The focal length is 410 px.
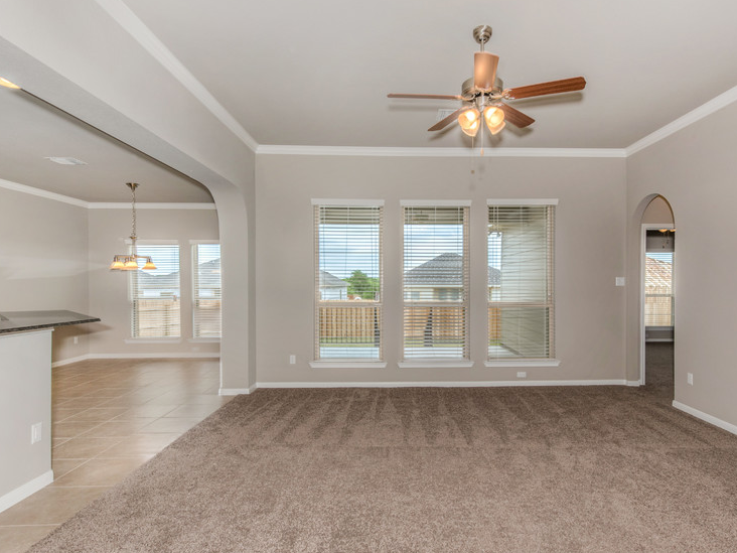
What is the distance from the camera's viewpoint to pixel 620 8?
7.57 feet

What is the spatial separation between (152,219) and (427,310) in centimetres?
556

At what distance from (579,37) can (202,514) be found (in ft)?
12.7

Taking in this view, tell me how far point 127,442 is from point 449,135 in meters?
4.34

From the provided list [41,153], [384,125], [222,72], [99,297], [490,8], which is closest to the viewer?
[490,8]

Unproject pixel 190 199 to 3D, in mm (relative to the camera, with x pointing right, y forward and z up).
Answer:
(-2979, 7516, 1315)

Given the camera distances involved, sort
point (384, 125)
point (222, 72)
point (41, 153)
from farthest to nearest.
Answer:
point (41, 153), point (384, 125), point (222, 72)

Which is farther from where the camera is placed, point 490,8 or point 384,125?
point 384,125

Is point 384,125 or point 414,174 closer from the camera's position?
point 384,125

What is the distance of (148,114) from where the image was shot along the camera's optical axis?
9.87 ft

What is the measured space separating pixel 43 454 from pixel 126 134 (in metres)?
2.27

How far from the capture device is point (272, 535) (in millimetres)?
2316

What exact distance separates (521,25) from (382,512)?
3.16 m

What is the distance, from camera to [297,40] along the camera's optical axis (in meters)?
2.89

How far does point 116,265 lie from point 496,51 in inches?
238

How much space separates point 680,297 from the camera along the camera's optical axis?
3.95m

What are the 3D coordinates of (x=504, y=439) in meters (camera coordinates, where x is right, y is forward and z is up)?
(1.20, 3.41, -1.41)

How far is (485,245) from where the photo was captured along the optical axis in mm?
5084

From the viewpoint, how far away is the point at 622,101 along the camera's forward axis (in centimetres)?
350

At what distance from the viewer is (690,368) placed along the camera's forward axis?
3805 millimetres

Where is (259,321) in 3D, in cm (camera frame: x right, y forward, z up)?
(-131, 534, -57)

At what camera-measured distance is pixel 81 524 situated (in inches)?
101

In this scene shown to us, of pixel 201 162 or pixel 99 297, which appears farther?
pixel 99 297
